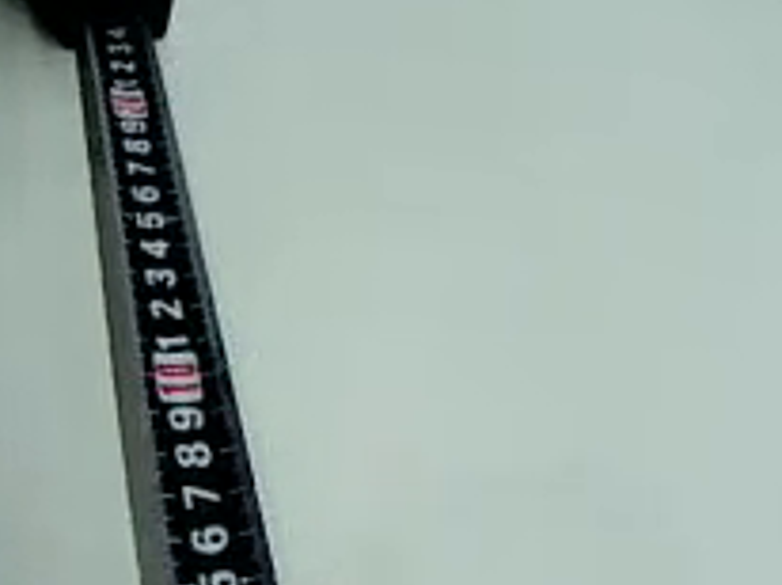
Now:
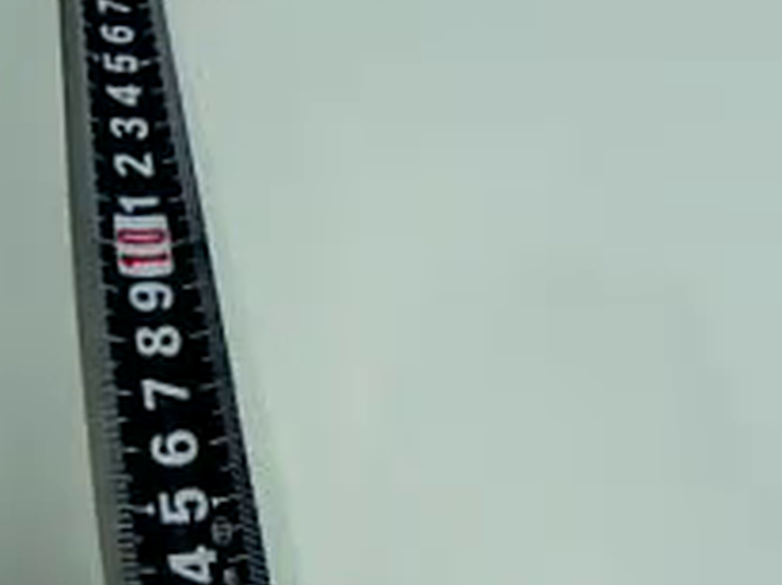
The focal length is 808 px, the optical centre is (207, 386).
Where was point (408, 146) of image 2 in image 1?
[378, 284]
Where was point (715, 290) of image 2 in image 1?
[635, 399]
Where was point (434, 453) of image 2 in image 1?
[400, 536]
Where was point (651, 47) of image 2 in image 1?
[586, 191]
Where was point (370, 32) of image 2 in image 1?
[347, 184]
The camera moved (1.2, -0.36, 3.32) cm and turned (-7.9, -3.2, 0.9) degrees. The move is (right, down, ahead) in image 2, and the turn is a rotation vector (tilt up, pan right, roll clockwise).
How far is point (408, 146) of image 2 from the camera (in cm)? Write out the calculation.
Match in image 1: (378, 284)
Lens distortion: too large to triangulate
Depth ≈ 16.6 cm
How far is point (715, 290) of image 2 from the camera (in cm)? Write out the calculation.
Match in image 1: (635, 399)
Lens distortion: too large to triangulate
Depth ≈ 15.2 cm
